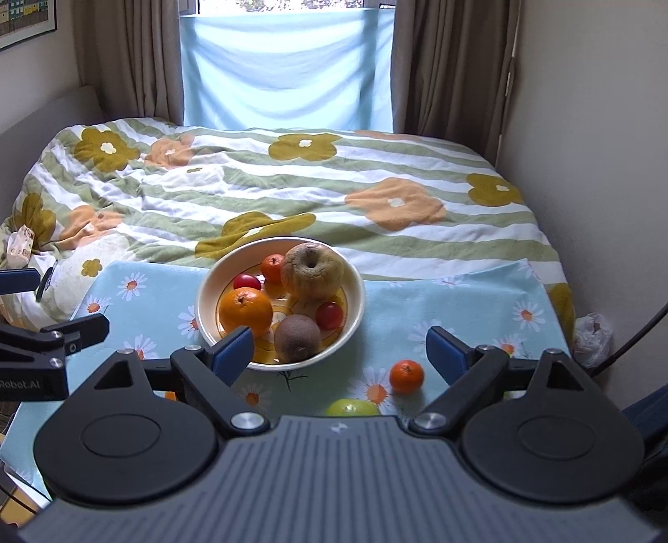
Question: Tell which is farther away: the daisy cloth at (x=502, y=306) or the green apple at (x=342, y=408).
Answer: The daisy cloth.

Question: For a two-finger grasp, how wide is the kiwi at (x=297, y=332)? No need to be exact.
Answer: 5 centimetres.

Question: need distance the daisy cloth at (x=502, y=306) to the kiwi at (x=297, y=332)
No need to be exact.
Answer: 28 centimetres.

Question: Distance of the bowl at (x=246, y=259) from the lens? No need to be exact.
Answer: 41 centimetres.

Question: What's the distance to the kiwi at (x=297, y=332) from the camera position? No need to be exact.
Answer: 30 centimetres.

